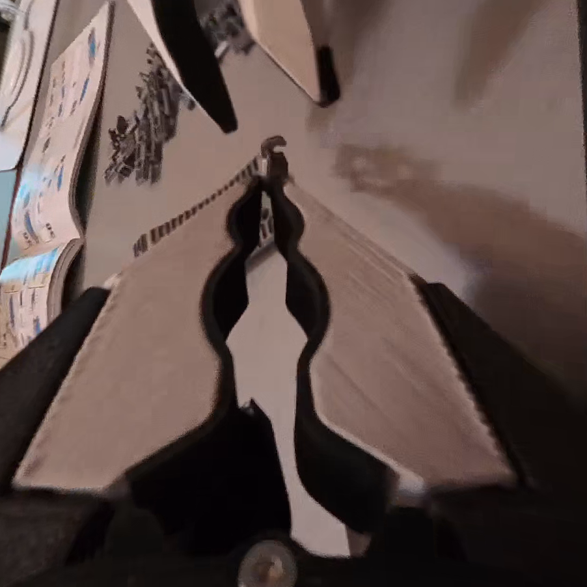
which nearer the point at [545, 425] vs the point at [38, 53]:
The point at [545, 425].
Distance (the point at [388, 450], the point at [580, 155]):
9.3 cm.
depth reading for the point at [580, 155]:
12.3 cm.
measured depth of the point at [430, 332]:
8.7 cm.
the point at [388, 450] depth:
7.1 cm.
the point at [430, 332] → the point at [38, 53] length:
55.5 cm.
